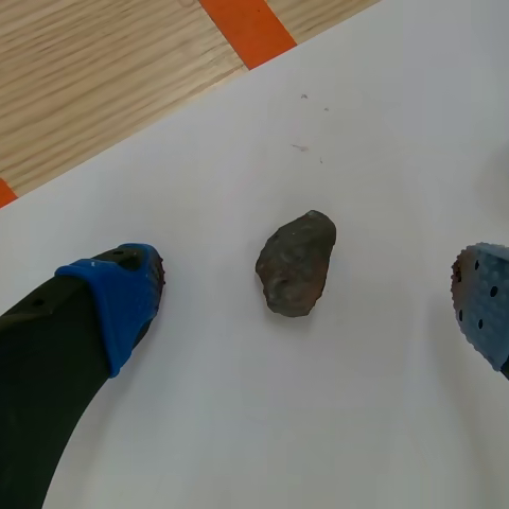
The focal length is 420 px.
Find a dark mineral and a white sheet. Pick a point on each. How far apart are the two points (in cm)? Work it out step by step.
Dark mineral: at (294, 265), depth ≈ 10.7 cm
White sheet: at (385, 137), depth ≈ 13.8 cm
Difference in the image plane ≈ 5.3 cm
Depth difference = 13.8 − 10.7 = 3.1 cm
Straight-line distance = √(difference in the image plane² + depth difference²) = √(5.3² + 3.1²) = 6.1 cm
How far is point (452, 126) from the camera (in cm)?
14.3
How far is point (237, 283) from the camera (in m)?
0.122
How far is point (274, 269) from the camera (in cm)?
10.9
